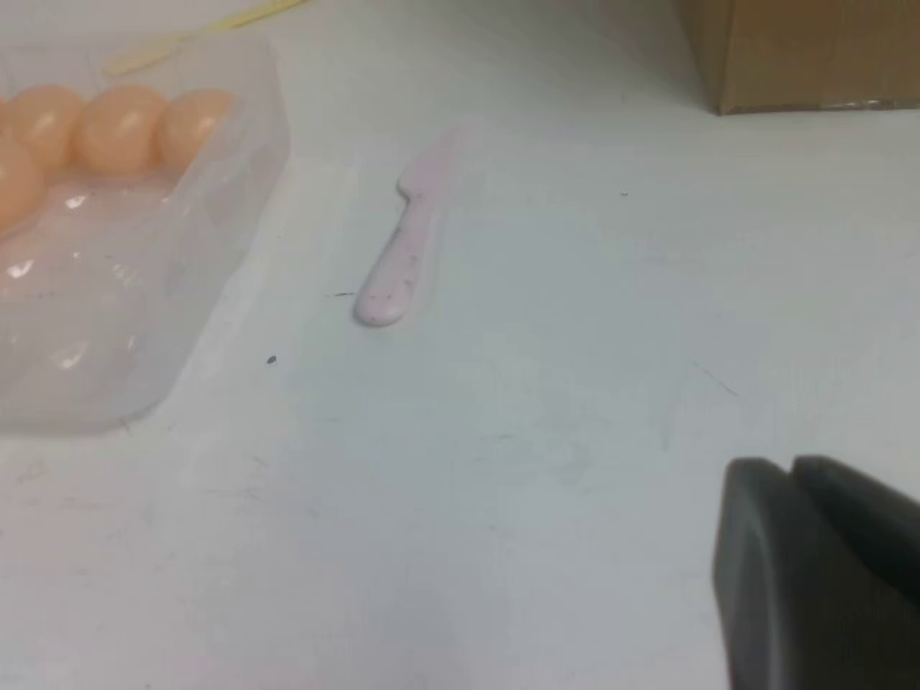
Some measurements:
width (the small tan-orange egg at (117, 128)): 1.4 in
estimated depth of the box at (768, 53): 16.5 in
3D dist the small tan-orange egg at (117, 128) to the box at (768, 53): 12.2 in
